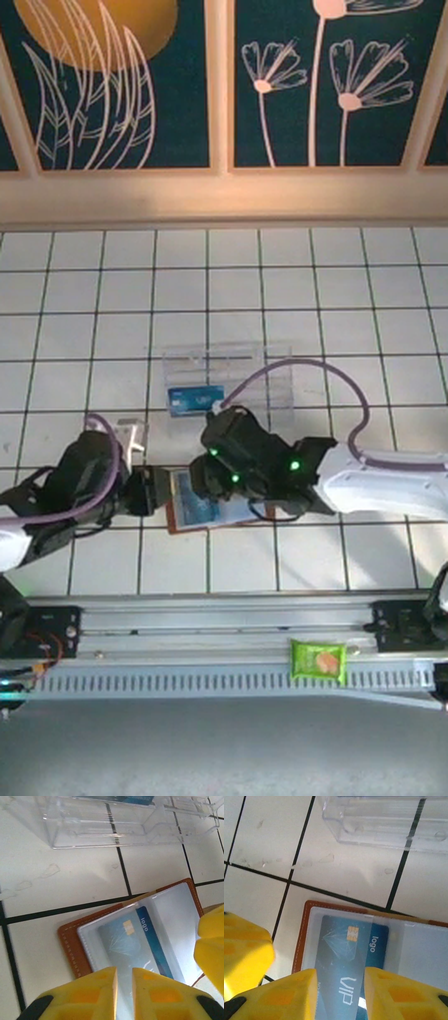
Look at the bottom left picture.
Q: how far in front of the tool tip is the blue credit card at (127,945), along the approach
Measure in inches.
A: 1.9
